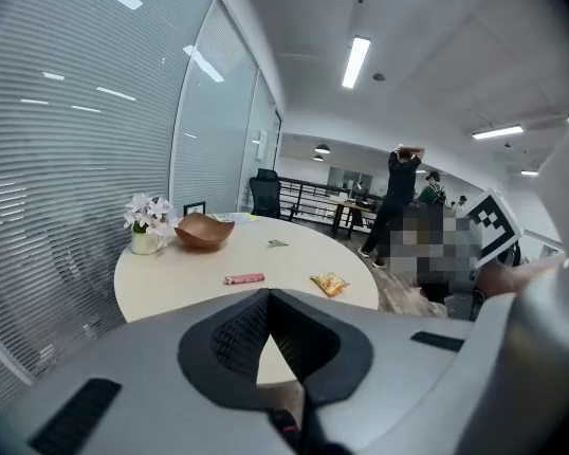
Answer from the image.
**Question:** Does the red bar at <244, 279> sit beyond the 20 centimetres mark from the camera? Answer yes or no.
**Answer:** yes

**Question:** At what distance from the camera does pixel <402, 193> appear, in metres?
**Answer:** It's 1.940 metres away.

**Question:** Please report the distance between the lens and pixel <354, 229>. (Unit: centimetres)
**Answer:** Looks like 390.8 centimetres.

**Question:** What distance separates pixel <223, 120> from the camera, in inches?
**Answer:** It's roughly 44.4 inches from the lens.

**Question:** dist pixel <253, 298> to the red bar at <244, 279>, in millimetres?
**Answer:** Looks like 377 millimetres.

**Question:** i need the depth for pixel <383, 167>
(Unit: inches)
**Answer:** Maybe 148.8 inches.

